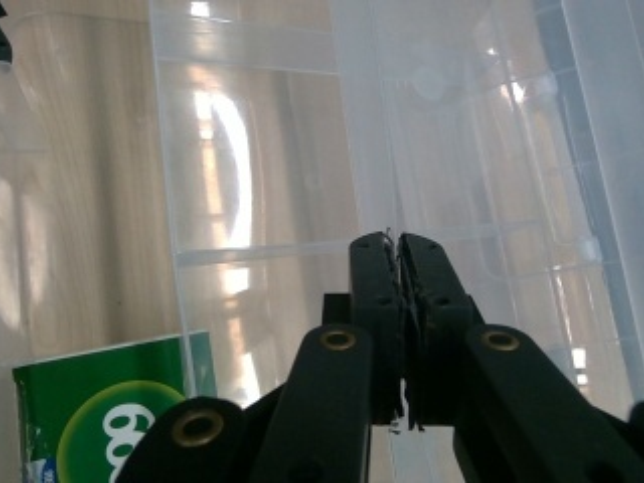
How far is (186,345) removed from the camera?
7.99 inches

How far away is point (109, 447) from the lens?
0.605ft

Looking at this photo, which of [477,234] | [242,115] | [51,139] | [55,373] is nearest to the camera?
[55,373]

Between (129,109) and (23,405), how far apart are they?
0.188 m

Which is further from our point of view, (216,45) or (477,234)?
(477,234)

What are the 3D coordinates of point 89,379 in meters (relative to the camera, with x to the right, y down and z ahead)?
(-0.096, 0.057, 0.187)

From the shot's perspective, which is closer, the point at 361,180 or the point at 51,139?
the point at 51,139

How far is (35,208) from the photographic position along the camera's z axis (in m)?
0.261

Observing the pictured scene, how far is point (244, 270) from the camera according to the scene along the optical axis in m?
0.296

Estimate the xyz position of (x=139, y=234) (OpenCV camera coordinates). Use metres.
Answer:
(-0.112, -0.004, 0.278)

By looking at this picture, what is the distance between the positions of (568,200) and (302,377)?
419 mm

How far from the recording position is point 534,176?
0.393 meters

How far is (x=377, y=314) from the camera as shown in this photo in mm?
81

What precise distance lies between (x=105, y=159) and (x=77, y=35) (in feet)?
0.279

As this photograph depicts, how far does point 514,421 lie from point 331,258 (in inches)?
10.50

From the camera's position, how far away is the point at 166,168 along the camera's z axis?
28.9 cm

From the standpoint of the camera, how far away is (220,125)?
311 millimetres

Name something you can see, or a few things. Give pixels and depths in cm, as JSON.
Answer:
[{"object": "packet", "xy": [105, 427], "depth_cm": 18.5}]
